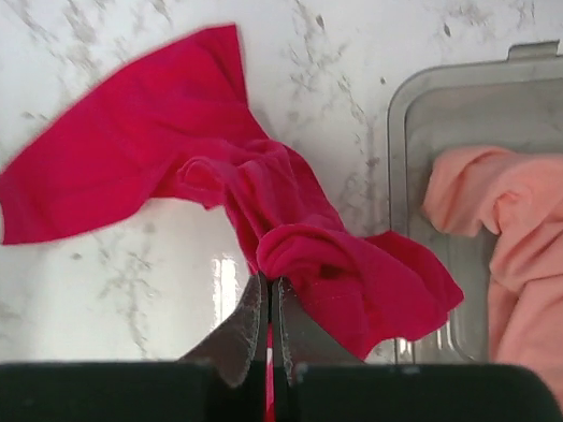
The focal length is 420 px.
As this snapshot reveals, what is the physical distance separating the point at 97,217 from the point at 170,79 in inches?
6.76

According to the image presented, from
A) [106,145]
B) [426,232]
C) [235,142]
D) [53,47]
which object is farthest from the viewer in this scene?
[53,47]

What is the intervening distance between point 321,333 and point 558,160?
1.108 feet

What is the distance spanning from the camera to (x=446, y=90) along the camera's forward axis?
1.107 feet

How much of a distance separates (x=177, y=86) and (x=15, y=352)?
1.150 feet

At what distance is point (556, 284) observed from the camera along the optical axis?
0.345m

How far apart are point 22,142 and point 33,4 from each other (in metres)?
0.174

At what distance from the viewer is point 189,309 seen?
432 mm

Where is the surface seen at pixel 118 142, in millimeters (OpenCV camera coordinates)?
(-181, -76, 467)

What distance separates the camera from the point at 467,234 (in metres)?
0.370

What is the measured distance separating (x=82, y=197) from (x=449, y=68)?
390 mm

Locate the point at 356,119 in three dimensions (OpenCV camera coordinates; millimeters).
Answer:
(75, -92, 430)

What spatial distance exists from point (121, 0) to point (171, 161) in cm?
21.7

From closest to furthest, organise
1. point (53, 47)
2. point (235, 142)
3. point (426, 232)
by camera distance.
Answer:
point (426, 232) → point (235, 142) → point (53, 47)

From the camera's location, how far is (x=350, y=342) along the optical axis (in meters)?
0.172

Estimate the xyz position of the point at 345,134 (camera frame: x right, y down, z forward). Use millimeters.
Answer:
(64, -77, 430)

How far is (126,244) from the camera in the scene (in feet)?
1.490

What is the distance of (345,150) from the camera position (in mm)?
427

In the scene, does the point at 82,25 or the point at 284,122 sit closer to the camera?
the point at 284,122

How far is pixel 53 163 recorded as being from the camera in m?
0.478

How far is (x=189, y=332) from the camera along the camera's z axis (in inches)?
16.88

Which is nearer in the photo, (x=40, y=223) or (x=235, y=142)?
(x=235, y=142)

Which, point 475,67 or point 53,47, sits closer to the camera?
point 475,67
